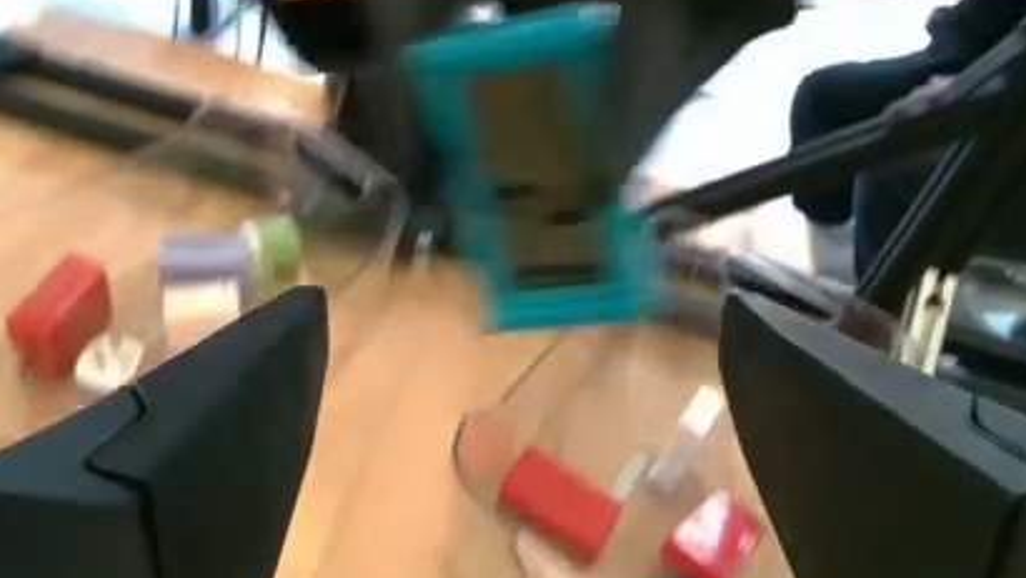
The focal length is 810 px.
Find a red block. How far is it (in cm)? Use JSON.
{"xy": [556, 501], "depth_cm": 44.2}
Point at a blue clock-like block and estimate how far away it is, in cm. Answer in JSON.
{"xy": [551, 38], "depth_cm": 14.6}
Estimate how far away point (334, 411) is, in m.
0.486
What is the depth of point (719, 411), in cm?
52.9
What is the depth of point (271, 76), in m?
0.739
